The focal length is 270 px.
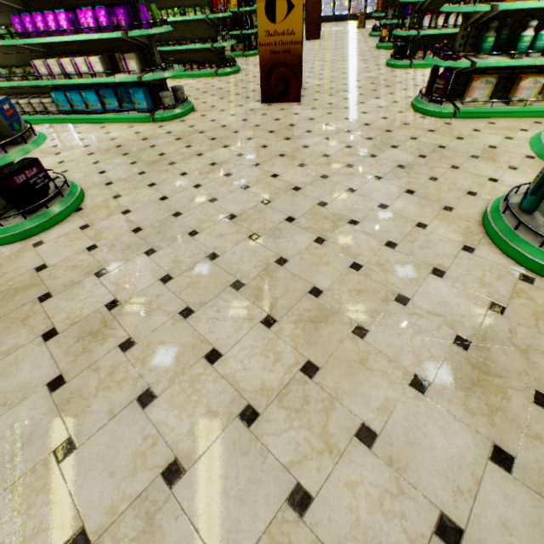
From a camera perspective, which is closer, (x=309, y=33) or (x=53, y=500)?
(x=53, y=500)

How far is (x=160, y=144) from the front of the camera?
4531 mm

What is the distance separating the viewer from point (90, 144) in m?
4.74

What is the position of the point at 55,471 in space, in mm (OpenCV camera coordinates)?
(-1101, 1015, 1385)

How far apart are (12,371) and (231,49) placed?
12.6 meters

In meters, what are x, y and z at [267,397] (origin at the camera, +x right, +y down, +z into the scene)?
(-0.03, 0.73, 1.57)

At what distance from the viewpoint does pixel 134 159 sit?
4145 millimetres

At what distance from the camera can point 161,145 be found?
4.47m

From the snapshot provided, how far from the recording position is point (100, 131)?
520 cm

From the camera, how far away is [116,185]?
11.7ft

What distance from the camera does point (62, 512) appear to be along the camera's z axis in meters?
1.27

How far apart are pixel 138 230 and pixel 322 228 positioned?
6.20 ft

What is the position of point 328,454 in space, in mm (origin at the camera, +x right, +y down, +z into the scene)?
(283, 913, 1361)

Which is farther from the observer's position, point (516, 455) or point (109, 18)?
point (109, 18)

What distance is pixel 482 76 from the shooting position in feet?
13.7

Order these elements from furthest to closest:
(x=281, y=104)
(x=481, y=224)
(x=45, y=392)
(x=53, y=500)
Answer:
(x=281, y=104), (x=481, y=224), (x=45, y=392), (x=53, y=500)

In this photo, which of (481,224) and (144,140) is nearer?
(481,224)

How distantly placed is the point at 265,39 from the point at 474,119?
402 centimetres

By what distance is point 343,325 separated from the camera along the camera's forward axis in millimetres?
1877

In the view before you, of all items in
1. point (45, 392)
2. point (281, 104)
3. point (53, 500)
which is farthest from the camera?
point (281, 104)

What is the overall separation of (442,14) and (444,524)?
9.71 m

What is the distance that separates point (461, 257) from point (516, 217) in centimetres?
52

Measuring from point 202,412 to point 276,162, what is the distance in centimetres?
322
